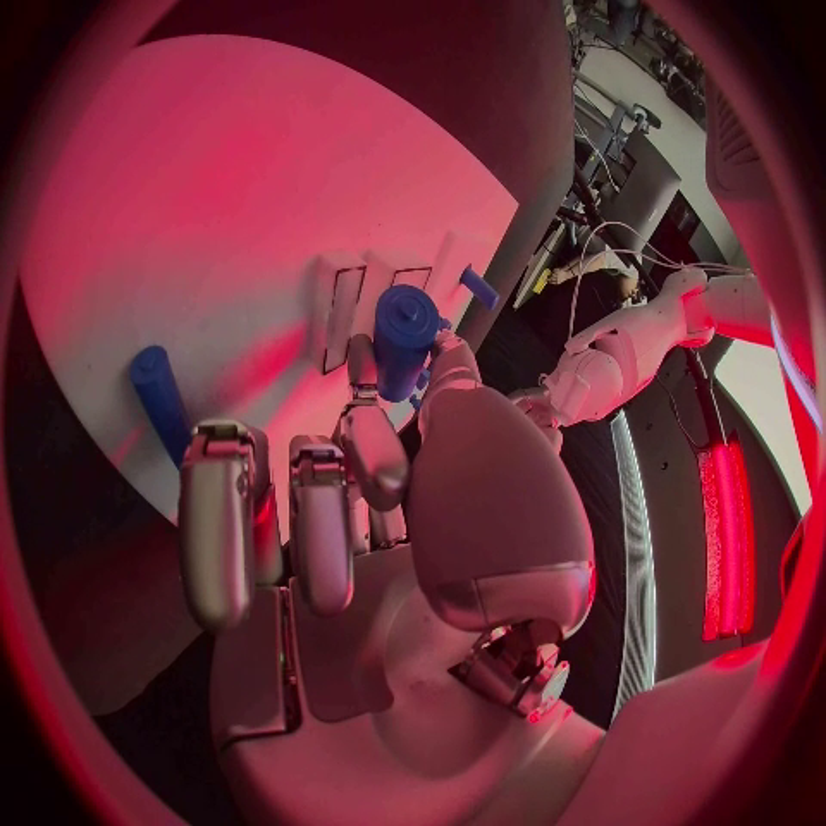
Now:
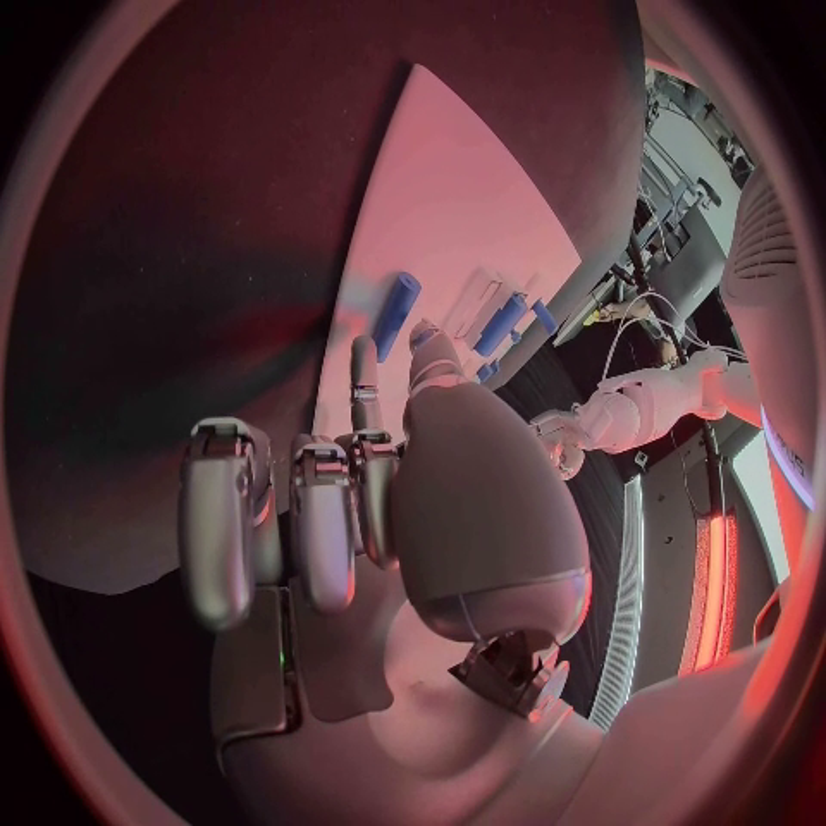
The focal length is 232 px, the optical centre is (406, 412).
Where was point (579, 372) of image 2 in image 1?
[544, 327]
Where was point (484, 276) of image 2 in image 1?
[332, 272]
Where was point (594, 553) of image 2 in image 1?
[592, 500]
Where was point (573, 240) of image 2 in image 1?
[501, 176]
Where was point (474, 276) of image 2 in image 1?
[318, 279]
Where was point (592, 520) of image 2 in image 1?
[585, 469]
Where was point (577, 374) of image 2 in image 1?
[543, 329]
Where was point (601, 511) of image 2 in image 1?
[592, 458]
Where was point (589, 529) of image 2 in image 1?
[583, 479]
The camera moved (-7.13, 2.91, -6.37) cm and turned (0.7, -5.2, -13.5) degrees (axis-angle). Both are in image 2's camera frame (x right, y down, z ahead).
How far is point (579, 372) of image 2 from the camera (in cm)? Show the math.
Match in image 1: (544, 327)
Lens distortion: too large to triangulate
Depth by eye ≈ 212.6 cm
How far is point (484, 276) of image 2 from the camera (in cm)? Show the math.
Match in image 1: (332, 272)
Lens distortion: too large to triangulate
Depth by eye ≈ 16.0 cm
